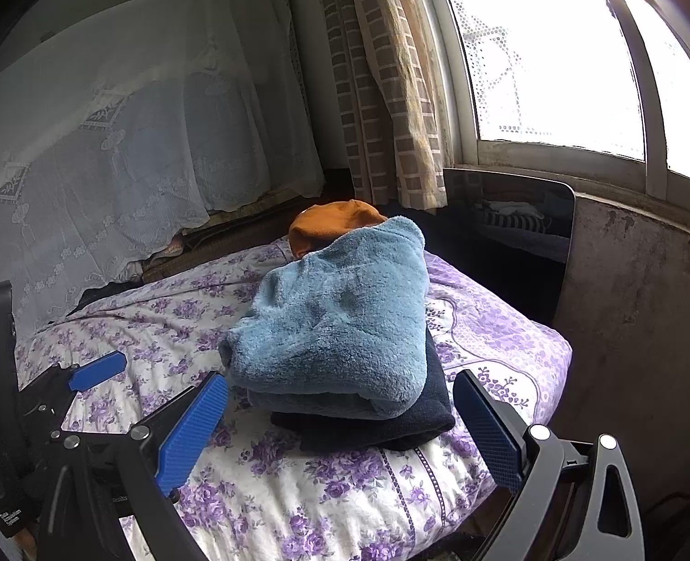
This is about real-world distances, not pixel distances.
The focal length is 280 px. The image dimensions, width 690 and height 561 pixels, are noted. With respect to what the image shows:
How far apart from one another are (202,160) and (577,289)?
1.061 metres

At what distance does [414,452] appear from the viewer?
0.736 ft

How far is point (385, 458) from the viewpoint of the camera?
0.221 metres

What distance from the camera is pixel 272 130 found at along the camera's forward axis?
87.2cm

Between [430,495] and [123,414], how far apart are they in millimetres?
421

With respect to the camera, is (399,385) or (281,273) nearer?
(399,385)

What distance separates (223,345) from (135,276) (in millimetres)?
797

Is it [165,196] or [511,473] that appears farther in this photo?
[165,196]

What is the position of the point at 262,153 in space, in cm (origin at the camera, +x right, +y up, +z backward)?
(-27.8, 43.6, -86.5)

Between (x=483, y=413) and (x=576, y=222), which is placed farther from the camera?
(x=576, y=222)

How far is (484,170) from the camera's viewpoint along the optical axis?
56.4cm

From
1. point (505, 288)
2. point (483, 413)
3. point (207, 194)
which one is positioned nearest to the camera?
point (483, 413)

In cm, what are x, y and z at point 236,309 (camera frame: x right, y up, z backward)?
(-21.1, -5.5, -51.5)

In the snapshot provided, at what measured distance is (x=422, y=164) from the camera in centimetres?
55.0

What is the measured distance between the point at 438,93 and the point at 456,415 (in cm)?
74.7

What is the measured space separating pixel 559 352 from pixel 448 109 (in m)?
0.673

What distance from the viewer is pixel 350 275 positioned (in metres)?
0.296

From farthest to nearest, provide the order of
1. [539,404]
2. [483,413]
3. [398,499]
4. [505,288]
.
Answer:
[505,288]
[539,404]
[398,499]
[483,413]

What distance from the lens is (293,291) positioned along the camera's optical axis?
0.298 m

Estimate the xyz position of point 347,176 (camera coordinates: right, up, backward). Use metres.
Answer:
(0.010, 0.376, -0.970)

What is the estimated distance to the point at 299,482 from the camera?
20.6 centimetres

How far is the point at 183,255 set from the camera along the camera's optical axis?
0.829 m

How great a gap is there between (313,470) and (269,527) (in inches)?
2.81
